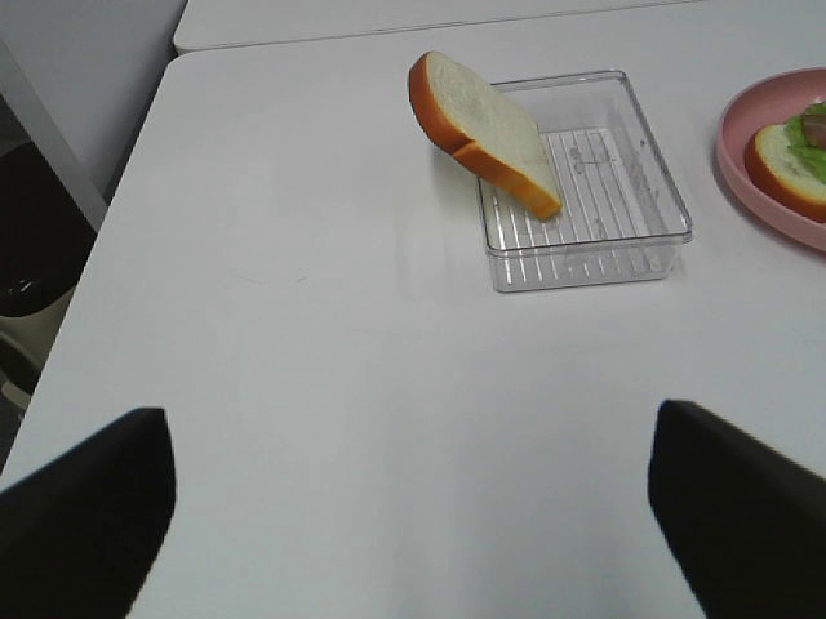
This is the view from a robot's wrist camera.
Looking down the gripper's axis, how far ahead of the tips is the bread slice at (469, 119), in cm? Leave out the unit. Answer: 35.0
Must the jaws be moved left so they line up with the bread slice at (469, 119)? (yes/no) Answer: No
